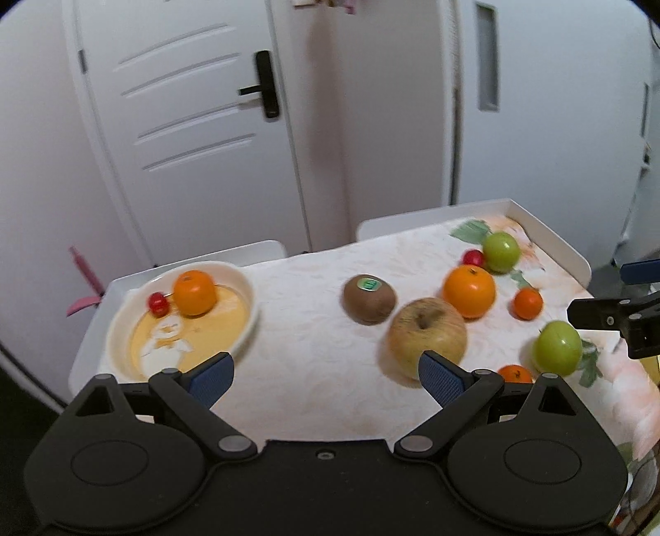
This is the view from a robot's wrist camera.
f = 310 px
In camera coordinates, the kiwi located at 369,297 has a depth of 30.9 centimetres.
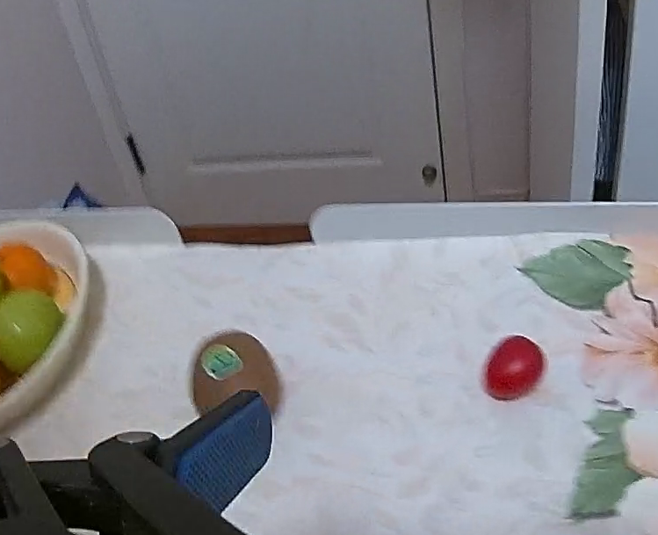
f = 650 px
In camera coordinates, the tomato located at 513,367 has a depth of 33.1 centimetres.
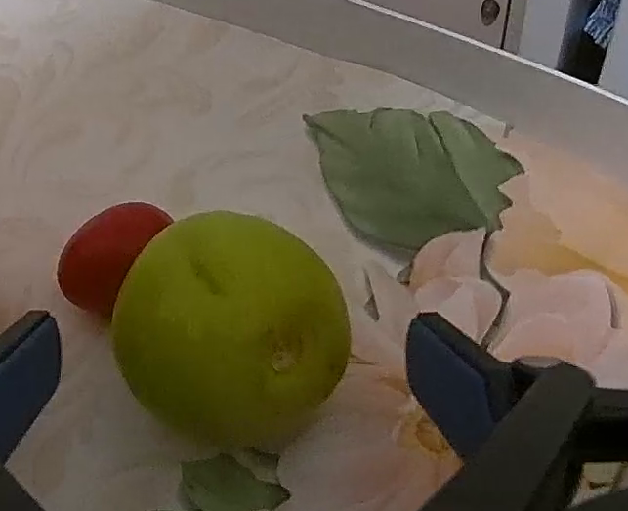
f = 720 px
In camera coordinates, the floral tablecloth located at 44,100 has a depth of 24.8 centimetres.
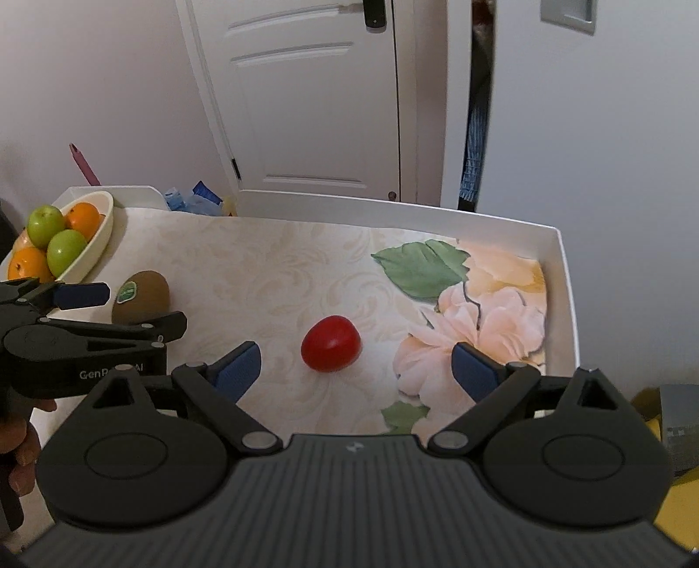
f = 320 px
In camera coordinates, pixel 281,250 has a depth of 26.2 centimetres.
